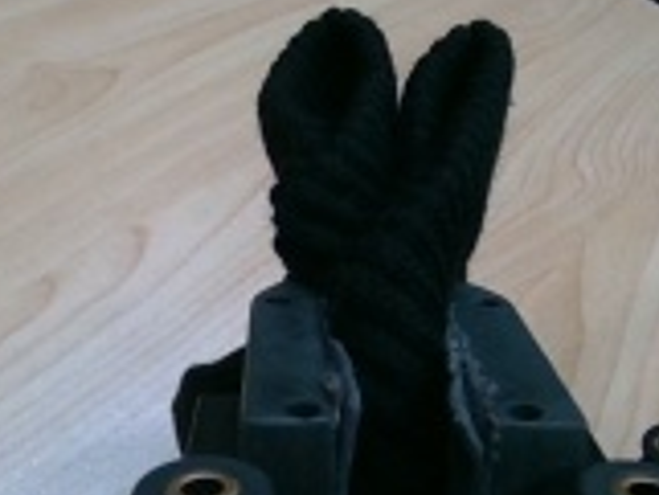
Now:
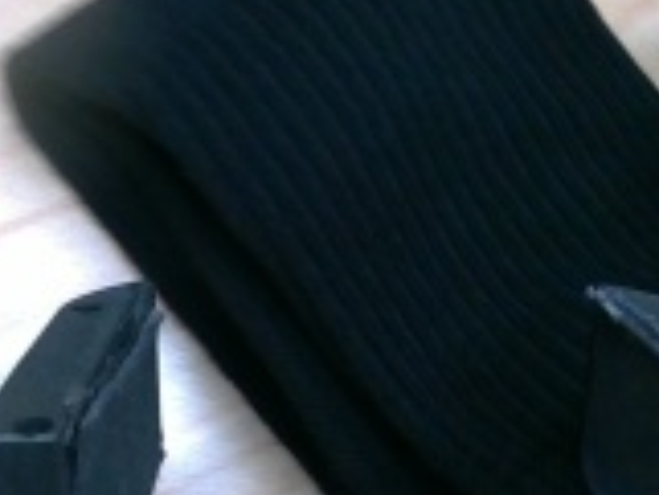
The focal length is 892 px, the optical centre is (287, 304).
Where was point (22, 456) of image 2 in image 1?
on the gripper
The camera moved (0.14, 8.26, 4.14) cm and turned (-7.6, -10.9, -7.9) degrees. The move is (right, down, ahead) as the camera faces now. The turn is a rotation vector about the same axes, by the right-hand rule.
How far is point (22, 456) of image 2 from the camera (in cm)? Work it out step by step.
In image 1: it moves with the camera, so can't triangulate
Estimated depth ≈ 7.1 cm
